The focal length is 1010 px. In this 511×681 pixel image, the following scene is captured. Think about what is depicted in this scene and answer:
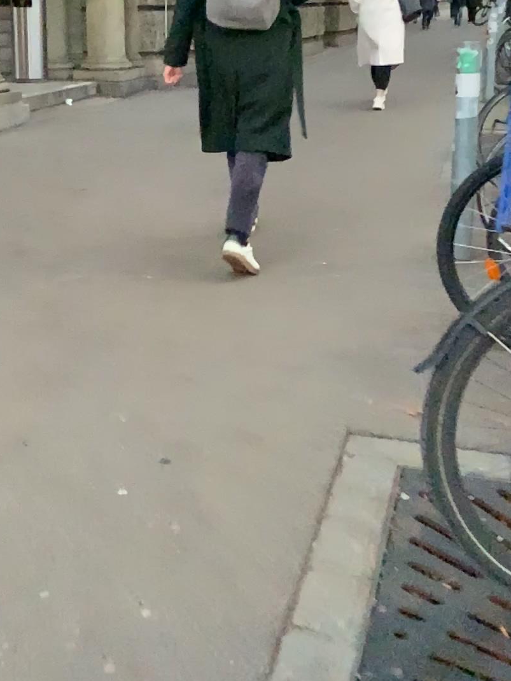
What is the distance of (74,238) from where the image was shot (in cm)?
461

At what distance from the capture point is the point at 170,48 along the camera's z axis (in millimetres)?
4412

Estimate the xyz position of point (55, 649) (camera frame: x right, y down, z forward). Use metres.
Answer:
(-0.37, 0.57, 1.92)

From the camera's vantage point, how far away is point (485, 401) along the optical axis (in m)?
3.03

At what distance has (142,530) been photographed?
2.32m

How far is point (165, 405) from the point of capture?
9.75ft

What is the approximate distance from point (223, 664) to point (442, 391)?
66cm

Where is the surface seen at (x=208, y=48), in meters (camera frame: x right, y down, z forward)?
(-0.19, -1.24, 4.22)

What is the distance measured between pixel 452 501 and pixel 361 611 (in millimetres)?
288

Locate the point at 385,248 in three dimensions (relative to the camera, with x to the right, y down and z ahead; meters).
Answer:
(0.58, -0.41, 4.56)

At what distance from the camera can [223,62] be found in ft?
13.8

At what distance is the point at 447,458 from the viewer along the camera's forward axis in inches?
83.2

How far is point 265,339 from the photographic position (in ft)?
11.5

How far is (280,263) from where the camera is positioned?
14.3 ft
